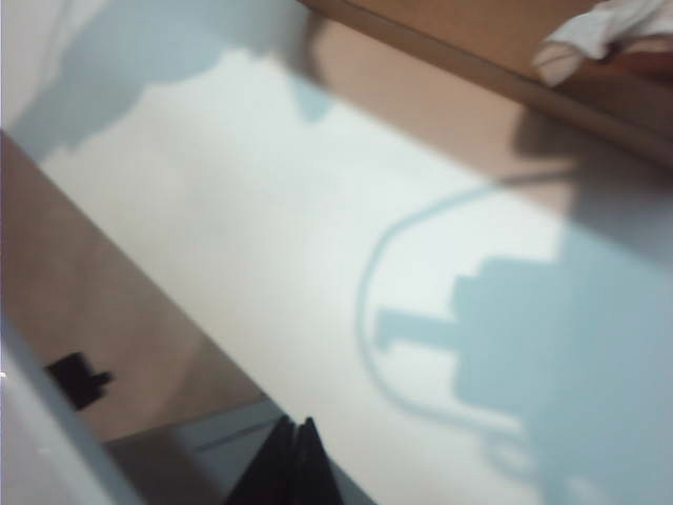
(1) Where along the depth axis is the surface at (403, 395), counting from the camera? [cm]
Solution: The depth is 23.2 centimeters.
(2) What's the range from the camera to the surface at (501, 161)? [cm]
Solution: 20.5 centimeters, roughly.
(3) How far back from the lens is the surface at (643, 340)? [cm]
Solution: It's 18.2 centimeters away.
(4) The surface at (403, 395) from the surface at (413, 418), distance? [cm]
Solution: roughly 1.2 centimeters
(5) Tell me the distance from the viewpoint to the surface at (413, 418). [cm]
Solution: 22.9 centimeters.
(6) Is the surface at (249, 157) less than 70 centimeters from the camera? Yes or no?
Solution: yes
